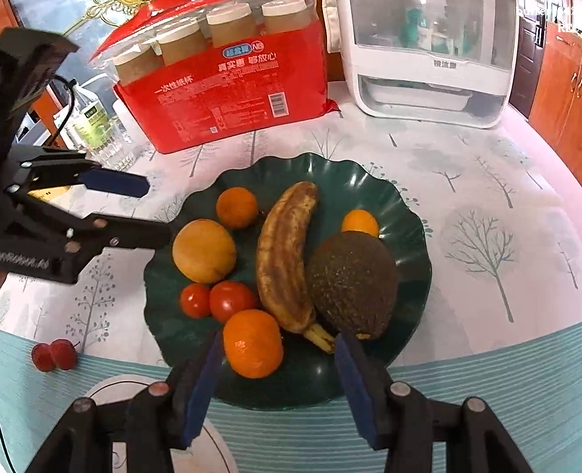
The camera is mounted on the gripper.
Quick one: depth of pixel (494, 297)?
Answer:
Approximately 18.1 cm.
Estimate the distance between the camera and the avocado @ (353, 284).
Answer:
15.5 cm, roughly.
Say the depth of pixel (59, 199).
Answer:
Pixel (59, 199) sits about 41.9 cm away.
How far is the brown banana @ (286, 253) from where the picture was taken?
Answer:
19.2 cm or so.
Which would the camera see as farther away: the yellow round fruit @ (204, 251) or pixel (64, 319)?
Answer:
Pixel (64, 319) lies farther out.
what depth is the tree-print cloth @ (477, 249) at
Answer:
It's roughly 21.1 cm from the lens.
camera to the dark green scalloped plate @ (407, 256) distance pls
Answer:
Roughly 19.7 cm.
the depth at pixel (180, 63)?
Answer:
That's 26.8 cm.
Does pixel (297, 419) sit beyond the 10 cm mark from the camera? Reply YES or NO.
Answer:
YES
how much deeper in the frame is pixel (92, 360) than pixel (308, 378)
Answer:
4.1 cm behind.
